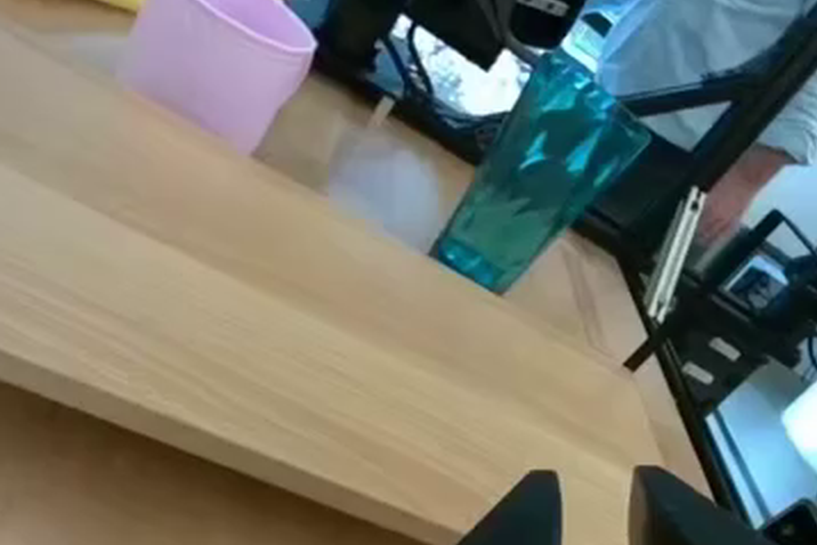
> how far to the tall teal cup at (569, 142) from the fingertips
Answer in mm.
Roughly 400 millimetres
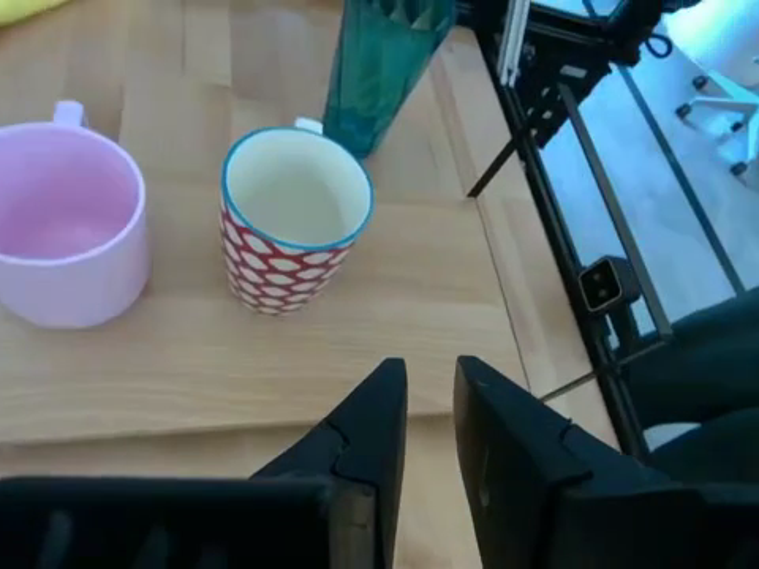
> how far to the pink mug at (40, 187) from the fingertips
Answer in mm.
Roughly 282 millimetres
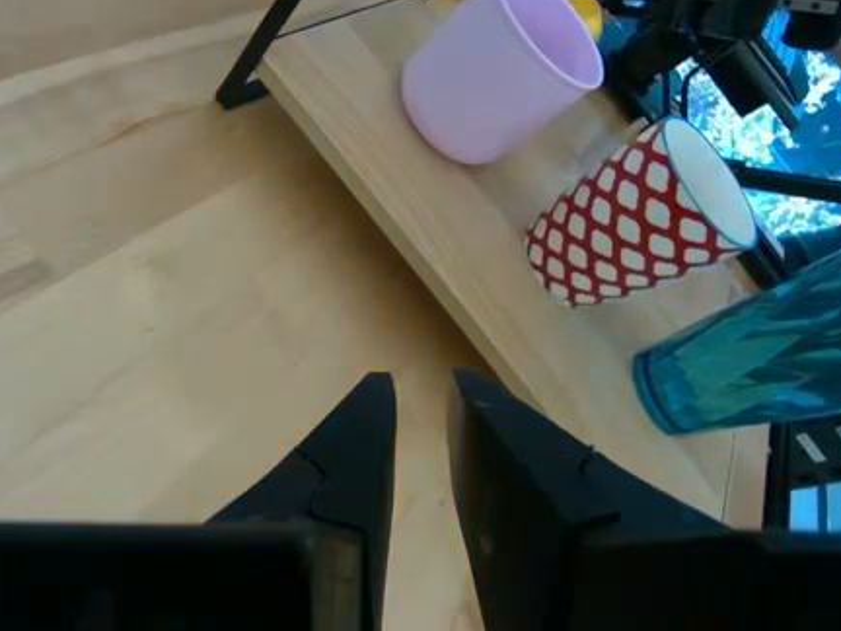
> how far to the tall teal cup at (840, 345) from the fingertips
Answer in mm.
Roughly 337 millimetres
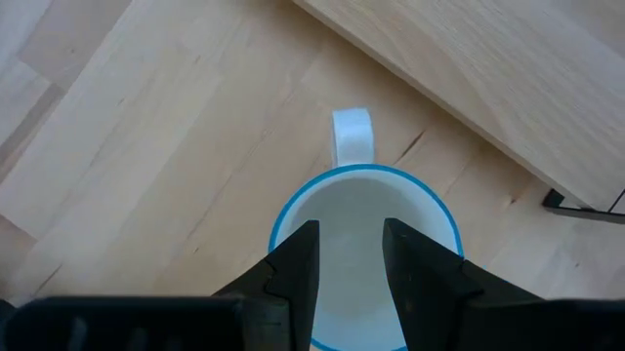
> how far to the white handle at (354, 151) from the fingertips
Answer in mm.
Roughly 48 millimetres
